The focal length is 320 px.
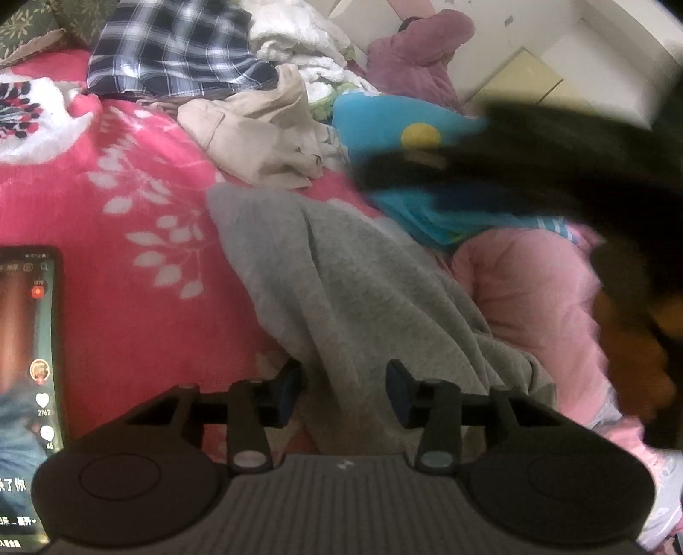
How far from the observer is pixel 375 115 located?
1.461ft

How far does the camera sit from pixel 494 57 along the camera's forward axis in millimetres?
1443

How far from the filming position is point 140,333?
0.419ft

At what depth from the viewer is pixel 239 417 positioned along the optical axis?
2.98 inches

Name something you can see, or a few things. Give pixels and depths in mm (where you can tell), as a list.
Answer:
- lit phone [25,384]
- beige garment [255,127]: 276 mm
- pink quilt [525,290]: 392 mm
- blue pillow [384,124]: 433 mm
- red flowered bedspread [127,192]: 168 mm
- gray garment [350,290]

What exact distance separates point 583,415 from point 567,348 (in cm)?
15.2

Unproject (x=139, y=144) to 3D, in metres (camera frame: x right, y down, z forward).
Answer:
(-0.164, -0.119, 0.198)

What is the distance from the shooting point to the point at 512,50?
143.0cm

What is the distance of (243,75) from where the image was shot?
0.946 ft

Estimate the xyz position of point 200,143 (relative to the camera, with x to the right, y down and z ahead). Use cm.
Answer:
(-13.2, -13.8, 25.1)

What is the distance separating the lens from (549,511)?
0.127ft

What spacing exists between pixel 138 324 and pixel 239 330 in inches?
2.33

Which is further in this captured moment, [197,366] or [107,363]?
[197,366]

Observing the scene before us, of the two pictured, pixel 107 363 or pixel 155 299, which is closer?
pixel 107 363

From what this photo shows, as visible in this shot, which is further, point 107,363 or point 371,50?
point 371,50

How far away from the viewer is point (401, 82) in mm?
770

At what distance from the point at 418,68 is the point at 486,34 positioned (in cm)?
106.0

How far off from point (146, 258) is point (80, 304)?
2.05 inches
